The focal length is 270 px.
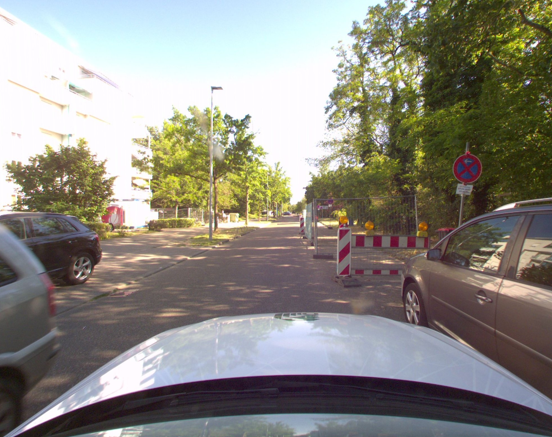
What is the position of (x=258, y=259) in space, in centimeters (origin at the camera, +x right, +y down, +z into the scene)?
(-56, 134, 927)

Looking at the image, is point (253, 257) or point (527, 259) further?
point (253, 257)

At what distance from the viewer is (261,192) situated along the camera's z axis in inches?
1750

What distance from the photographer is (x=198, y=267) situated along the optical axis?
843 centimetres

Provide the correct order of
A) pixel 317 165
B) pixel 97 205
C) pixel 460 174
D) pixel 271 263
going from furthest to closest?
pixel 317 165 > pixel 97 205 > pixel 271 263 > pixel 460 174

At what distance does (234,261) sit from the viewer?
352 inches

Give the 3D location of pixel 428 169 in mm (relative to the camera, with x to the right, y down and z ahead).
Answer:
(5844, -1839, 9990)

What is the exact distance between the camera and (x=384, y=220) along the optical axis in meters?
14.1

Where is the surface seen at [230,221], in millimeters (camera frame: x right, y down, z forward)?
(-6933, 414, 42842)

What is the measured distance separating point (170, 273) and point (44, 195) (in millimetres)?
11322

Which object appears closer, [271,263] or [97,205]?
[271,263]

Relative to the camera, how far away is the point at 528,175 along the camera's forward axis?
18.2 feet

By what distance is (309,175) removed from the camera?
2663cm

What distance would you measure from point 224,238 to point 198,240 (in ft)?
5.14

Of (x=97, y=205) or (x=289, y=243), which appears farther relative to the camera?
(x=97, y=205)

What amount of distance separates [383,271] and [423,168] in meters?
5.97

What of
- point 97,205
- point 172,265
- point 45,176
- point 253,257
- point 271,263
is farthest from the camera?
point 97,205

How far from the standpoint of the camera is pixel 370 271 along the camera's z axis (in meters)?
6.22

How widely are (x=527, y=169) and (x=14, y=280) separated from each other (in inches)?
325

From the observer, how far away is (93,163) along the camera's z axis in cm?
1541

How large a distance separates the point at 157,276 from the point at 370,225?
14605mm

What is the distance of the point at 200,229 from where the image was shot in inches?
1003

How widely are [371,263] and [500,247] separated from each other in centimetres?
624
